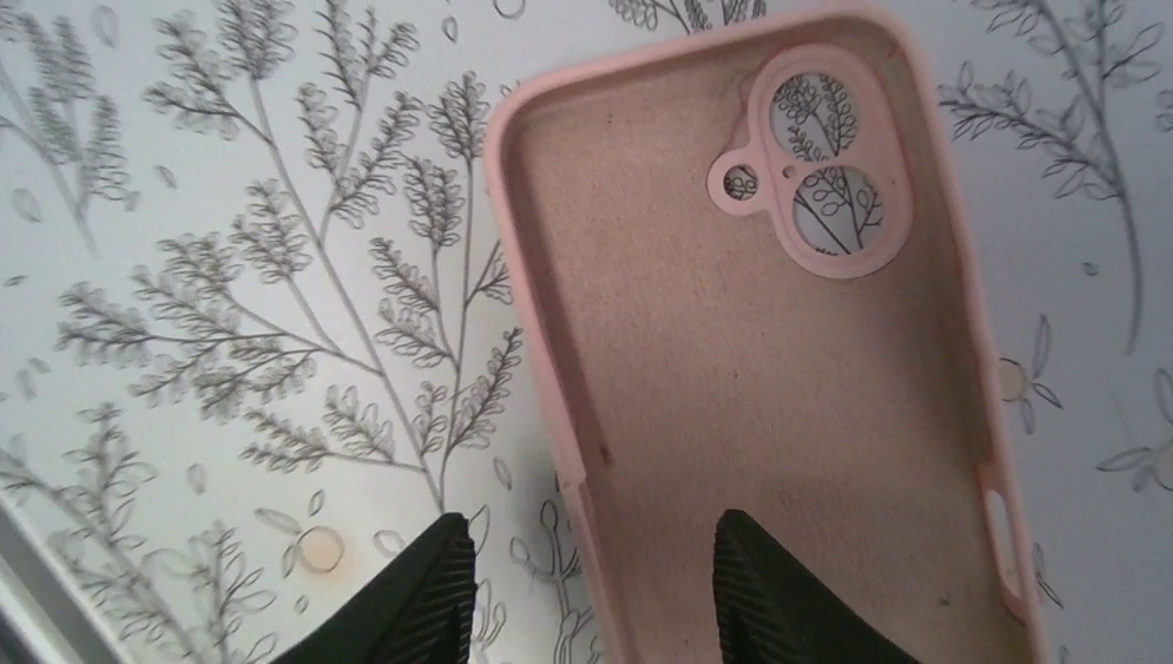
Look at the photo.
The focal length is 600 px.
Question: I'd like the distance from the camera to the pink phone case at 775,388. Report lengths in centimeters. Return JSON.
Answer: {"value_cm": 11.2}

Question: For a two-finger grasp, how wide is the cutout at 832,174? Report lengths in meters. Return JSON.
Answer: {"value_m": 0.038}

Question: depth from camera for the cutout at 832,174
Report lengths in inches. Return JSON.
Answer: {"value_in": 4.3}

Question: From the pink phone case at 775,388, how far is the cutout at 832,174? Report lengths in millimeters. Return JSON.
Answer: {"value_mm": 41}

